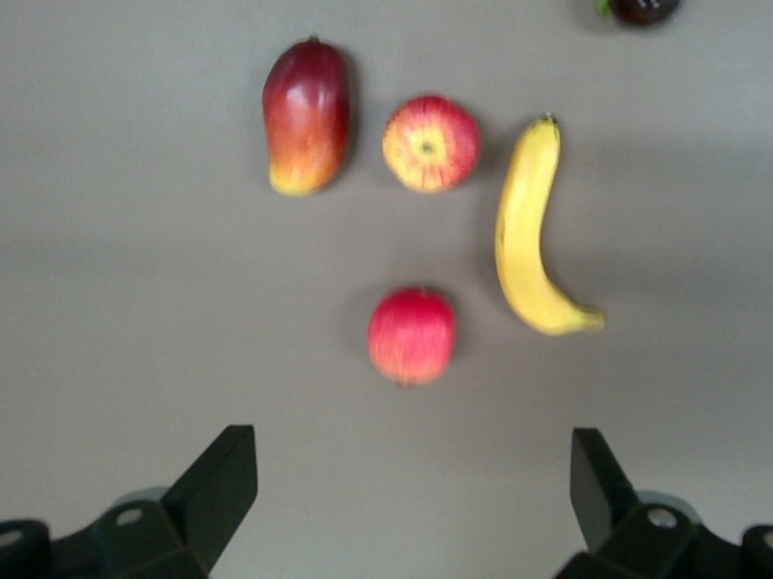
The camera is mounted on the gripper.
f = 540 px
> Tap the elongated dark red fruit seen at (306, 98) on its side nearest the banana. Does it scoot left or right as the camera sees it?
left
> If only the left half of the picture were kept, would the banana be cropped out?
yes
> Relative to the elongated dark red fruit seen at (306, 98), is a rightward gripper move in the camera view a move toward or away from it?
away from
